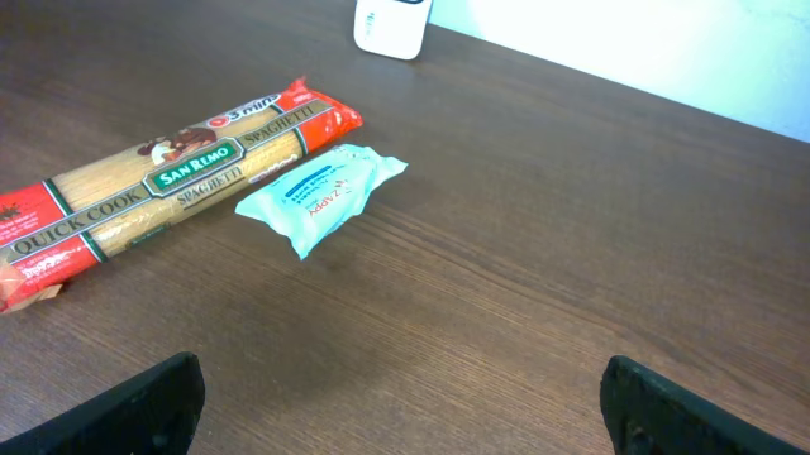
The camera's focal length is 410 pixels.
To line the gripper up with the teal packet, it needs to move 68 millimetres left.
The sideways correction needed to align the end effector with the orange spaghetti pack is 227 millimetres left.
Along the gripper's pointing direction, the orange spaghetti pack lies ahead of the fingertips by 194 millimetres.
